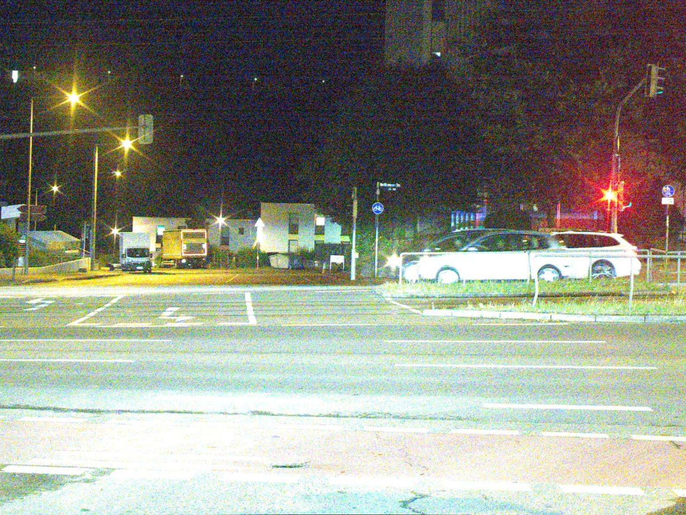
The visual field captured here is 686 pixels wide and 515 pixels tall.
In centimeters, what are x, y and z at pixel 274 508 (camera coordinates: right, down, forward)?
(-39, 142, 838)

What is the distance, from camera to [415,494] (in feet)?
29.3

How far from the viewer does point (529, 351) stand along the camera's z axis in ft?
62.2

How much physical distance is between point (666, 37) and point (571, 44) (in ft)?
27.4

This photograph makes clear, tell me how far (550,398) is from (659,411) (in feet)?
3.71

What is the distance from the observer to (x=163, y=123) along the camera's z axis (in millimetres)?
52710

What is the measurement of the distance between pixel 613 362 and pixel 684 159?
40.3 meters

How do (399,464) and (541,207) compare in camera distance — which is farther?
(541,207)

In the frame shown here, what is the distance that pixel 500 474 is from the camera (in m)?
9.74

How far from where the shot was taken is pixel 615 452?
1088 centimetres

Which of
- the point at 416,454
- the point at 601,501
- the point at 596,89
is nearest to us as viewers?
the point at 601,501

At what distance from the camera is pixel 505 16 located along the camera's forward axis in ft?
177

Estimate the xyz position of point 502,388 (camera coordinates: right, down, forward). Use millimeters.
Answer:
(1638, 1332, 15109)

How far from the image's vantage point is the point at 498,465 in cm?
1016

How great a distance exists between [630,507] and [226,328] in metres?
14.6

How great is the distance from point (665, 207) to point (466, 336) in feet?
126

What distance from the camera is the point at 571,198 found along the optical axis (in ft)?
169

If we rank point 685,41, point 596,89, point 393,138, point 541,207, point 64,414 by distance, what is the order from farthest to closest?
point 541,207 > point 393,138 > point 685,41 > point 596,89 > point 64,414

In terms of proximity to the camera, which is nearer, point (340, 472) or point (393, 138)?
point (340, 472)

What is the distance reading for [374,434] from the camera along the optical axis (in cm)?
1157

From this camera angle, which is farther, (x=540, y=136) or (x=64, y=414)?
(x=540, y=136)

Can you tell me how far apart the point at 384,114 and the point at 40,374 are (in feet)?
145

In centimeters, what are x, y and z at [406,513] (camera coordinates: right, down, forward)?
(36, 145, 836)
